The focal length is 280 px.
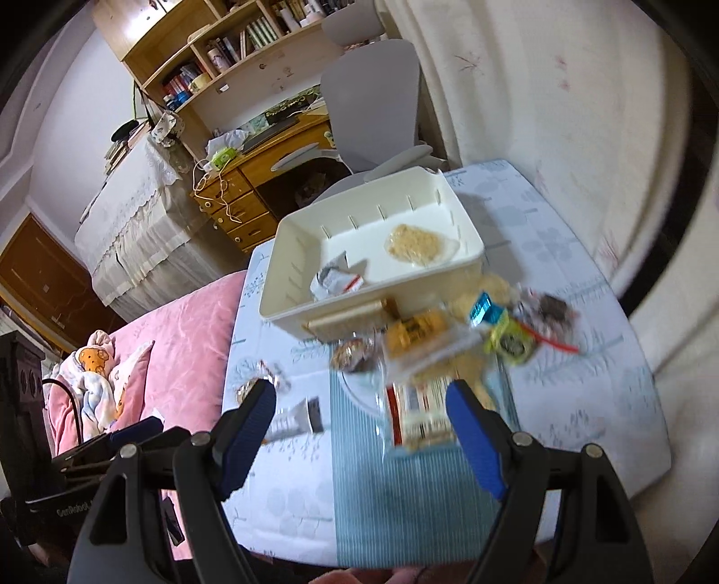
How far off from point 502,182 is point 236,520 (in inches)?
29.63

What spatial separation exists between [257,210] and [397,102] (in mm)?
929

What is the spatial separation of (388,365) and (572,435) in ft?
0.74

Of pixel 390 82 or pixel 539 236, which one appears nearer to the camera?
pixel 539 236

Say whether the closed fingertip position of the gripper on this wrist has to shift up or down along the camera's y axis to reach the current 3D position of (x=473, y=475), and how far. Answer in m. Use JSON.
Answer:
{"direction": "down", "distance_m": 0.141}

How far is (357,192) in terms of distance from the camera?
0.46 meters

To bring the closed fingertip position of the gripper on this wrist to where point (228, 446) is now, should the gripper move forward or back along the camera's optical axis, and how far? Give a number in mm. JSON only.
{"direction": "back", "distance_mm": 58}

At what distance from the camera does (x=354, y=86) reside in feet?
2.31

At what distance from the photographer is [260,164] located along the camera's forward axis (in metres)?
1.08

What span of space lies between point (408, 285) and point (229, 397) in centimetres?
35.3

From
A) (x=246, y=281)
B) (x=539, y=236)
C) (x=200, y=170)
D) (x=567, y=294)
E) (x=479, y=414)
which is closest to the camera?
(x=479, y=414)

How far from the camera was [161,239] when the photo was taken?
124.9cm

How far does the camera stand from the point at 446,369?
27.4cm

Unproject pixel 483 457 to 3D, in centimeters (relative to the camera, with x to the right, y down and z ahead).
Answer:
(4.0, 4.9, 7.5)

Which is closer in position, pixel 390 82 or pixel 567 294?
pixel 567 294

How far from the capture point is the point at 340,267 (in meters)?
0.42

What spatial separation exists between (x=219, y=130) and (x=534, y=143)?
175.1 centimetres

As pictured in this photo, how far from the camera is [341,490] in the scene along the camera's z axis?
0.913 ft

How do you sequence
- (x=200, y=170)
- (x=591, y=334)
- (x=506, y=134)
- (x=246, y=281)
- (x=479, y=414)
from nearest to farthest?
(x=479, y=414) → (x=591, y=334) → (x=506, y=134) → (x=246, y=281) → (x=200, y=170)

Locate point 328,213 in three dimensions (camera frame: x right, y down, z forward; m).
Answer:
(-0.061, -0.180, 0.494)

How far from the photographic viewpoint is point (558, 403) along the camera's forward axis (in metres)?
0.24

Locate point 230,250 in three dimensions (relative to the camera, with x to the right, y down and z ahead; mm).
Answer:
(-795, -355, 1521)

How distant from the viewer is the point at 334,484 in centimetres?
28.6

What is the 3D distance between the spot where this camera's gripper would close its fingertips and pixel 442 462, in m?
0.20

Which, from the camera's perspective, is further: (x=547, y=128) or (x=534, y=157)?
(x=534, y=157)

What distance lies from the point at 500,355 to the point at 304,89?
5.404 ft

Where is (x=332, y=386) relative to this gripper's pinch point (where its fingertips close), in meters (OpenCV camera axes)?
(-0.040, 0.068, 0.234)
